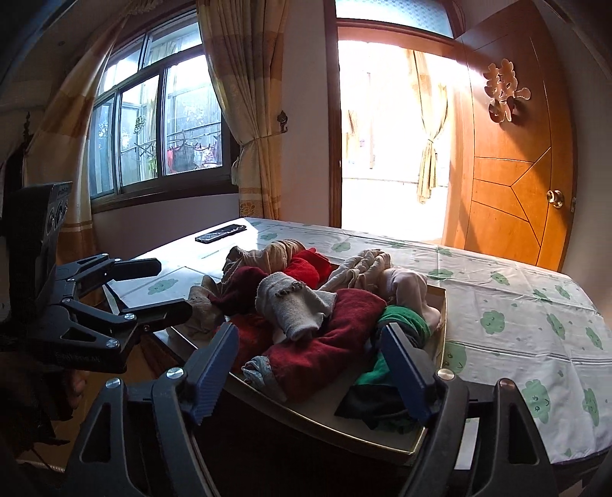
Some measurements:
Q1. what depth is the spot at 202,247 at
A1. 50.6 cm

Q2. Would the spot at 329,111 be more than 170 cm from the camera in this shot?
A2. nope

Q3. What's the distance from my viewpoint to the spot at 376,242?
A3. 54.2 cm

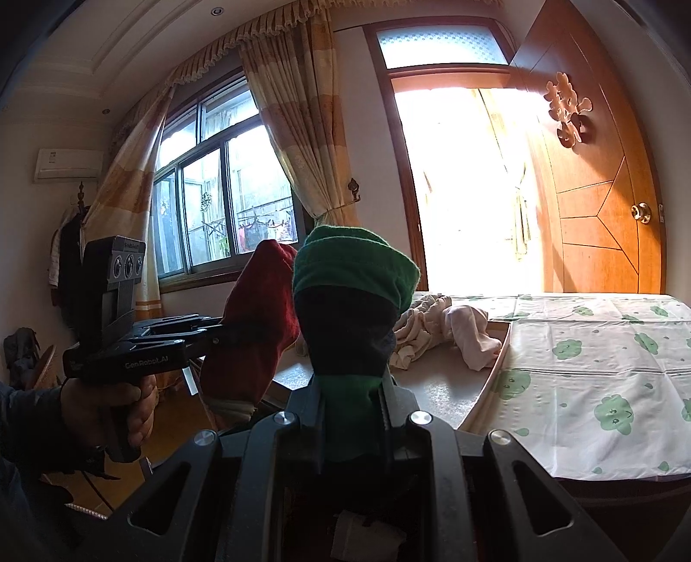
Q4. what depth is the spot at 463,117 at
A4. 204.1 cm

Q5. Would the spot at 444,188 be more than 500 cm from the camera in this shot?
A5. nope

Q6. What's the distance from my viewpoint to the spot at 141,302?
A6. 146.1 cm

